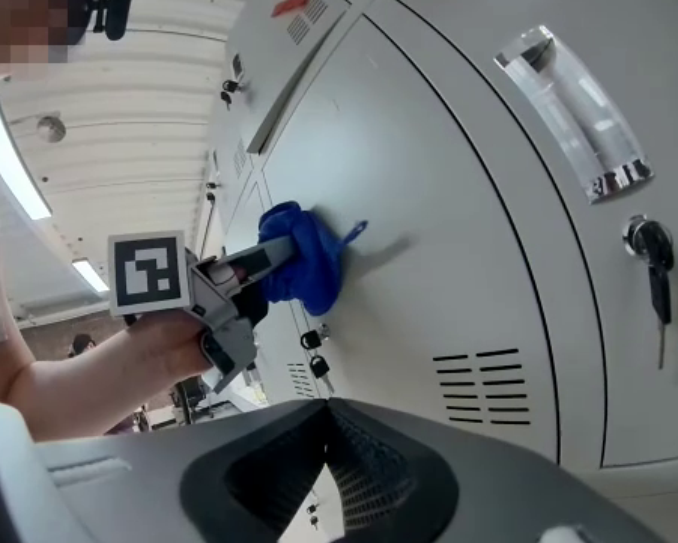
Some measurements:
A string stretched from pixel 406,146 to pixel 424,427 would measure 17.8 centimetres.
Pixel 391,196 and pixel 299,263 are 12.3 centimetres apart.
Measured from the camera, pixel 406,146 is 16.1 centimetres away.
